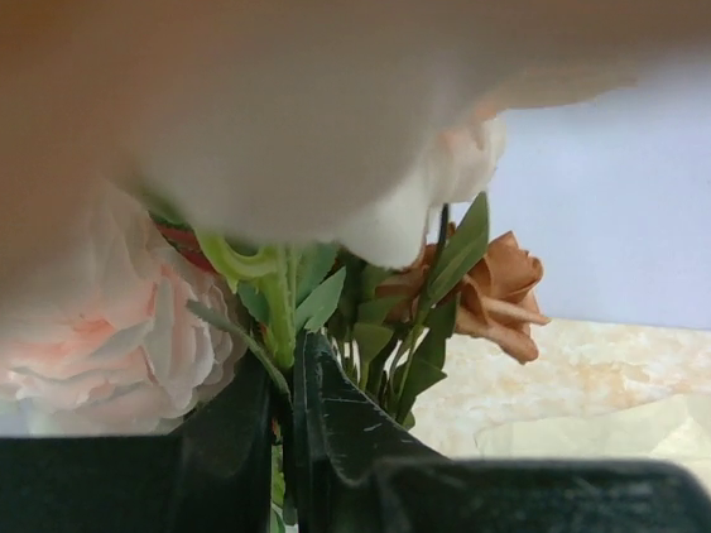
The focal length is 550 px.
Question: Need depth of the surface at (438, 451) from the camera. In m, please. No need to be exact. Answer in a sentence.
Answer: The distance between the lens and the surface at (438, 451) is 0.03 m.

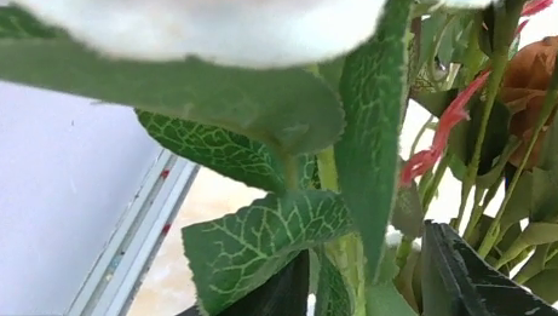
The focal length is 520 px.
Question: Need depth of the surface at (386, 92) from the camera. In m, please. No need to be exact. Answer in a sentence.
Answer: The distance between the lens and the surface at (386, 92) is 0.08 m.

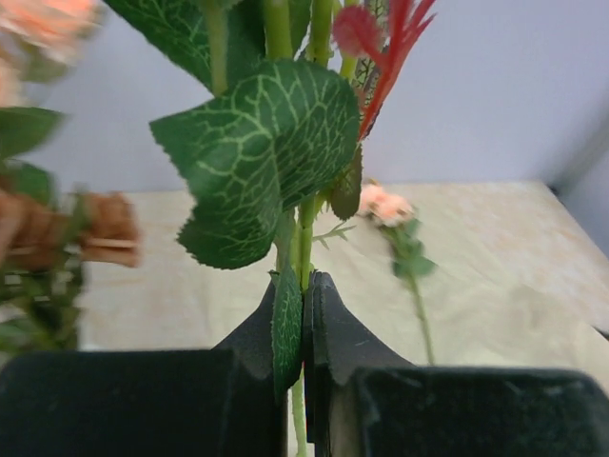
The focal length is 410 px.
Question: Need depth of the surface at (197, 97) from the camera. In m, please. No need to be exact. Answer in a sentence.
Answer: The distance between the lens and the surface at (197, 97) is 0.62 m.

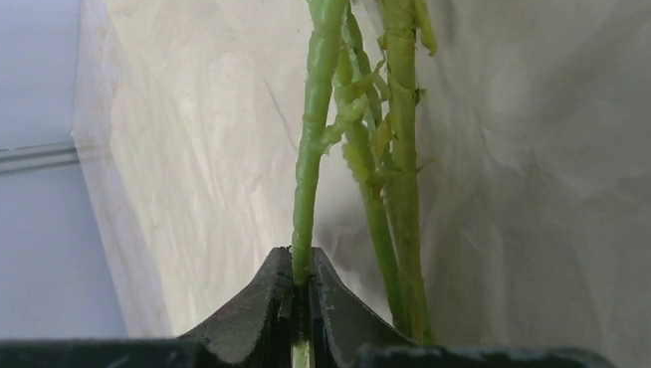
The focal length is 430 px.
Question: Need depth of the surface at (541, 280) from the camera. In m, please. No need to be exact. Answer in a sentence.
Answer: The distance between the lens and the surface at (541, 280) is 0.09 m.

